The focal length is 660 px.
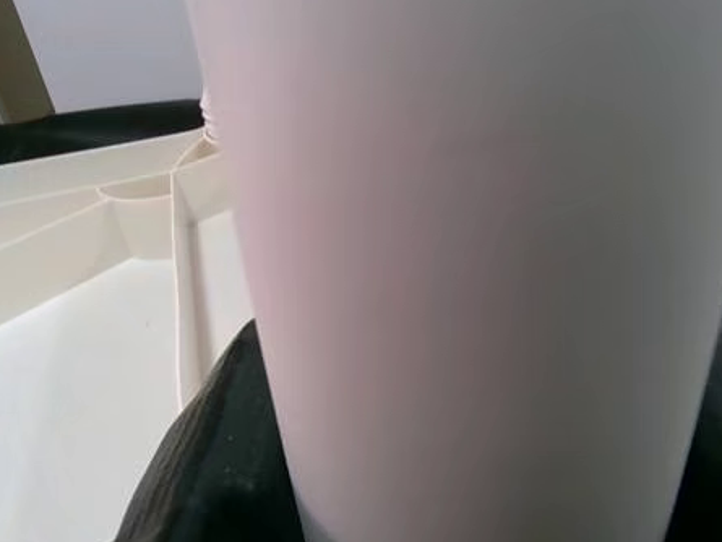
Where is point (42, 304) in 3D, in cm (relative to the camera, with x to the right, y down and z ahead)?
(-12.4, 1.3, 26.6)

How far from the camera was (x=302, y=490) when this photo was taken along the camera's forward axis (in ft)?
0.200

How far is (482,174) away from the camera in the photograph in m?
0.047

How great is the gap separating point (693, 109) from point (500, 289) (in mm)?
19

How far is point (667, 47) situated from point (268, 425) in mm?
47

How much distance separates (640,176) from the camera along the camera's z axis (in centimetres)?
4.7

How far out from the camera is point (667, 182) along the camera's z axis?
48mm

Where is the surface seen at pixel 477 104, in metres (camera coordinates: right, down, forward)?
(0.008, -0.011, 0.044)

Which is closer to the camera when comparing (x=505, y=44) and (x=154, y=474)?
(x=505, y=44)

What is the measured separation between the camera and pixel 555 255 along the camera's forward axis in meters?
0.050

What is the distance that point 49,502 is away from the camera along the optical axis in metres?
0.181

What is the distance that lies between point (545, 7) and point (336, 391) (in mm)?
33

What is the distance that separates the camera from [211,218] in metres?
0.299

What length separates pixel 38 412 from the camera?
213 millimetres

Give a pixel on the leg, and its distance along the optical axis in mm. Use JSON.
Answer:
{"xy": [489, 190], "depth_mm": 48}
